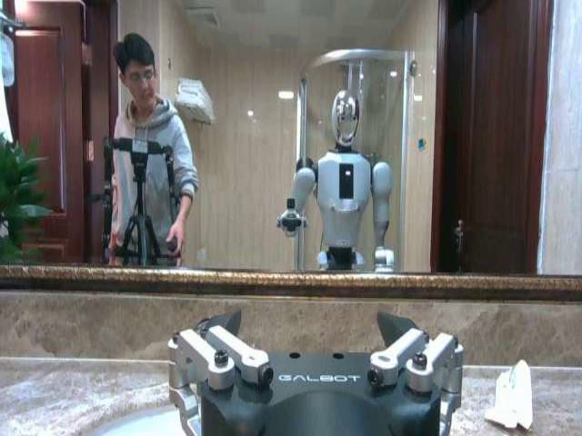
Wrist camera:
**Question:** what is distance of the spot at pixel 268,83 to the camera
Report lengths in feet. No need to be exact.
**Answer:** 10

**Question:** How much deeper does the spot at pixel 563,141 sit in the image than the spot at pixel 106,343, in feet? No need to be exact.
**Answer:** 2

**Question:** Find how much deeper the spot at pixel 225,247 is than the spot at pixel 176,70 in this image. Report lengths in feet. No need to be exact.
**Answer:** 2

**Question:** How far into the scene is the spot at pixel 243,161, counting from the camera, in feet? No need to be exact.
**Answer:** 10

**Question:** Judging from the image, how far is the spot at pixel 281,24 from the spot at pixel 176,70, in feet? No need to be exact.
**Answer:** 3

**Question:** Find the depth of the spot at pixel 281,24. Report lengths in feet. No need to be exact.
**Answer:** 9

